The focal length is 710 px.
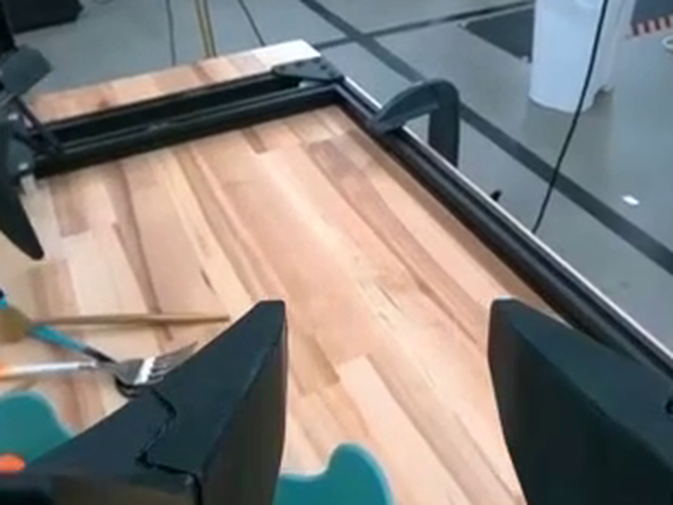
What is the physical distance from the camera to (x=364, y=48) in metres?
2.926

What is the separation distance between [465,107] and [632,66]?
0.763m

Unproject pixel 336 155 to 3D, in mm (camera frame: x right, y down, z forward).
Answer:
(0, -91, 654)

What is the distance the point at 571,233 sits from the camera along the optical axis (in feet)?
6.222

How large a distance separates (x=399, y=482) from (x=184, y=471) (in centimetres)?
34.6

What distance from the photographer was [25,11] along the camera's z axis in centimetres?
315.3

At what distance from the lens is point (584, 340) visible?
0.091m

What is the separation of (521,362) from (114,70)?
2.917 meters

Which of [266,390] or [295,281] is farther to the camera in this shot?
[295,281]

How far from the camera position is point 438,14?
3.202 meters

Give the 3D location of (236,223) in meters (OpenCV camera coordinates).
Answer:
(-0.082, -0.025, 0.576)

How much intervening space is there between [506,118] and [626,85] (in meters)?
0.534

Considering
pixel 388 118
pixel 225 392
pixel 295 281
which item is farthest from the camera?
pixel 388 118

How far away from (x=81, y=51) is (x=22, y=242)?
2.833 m

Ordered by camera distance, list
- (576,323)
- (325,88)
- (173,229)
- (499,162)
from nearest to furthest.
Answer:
(576,323), (173,229), (325,88), (499,162)

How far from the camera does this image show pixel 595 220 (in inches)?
76.20

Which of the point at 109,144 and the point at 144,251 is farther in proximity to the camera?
the point at 109,144

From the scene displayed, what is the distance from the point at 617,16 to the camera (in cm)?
216.9

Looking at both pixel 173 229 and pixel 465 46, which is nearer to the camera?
pixel 173 229

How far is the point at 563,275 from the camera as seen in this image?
0.487 m

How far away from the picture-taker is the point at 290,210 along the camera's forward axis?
0.587 metres

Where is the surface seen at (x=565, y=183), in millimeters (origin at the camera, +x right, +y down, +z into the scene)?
(679, -206, 2084)

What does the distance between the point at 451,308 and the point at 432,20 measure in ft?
9.503
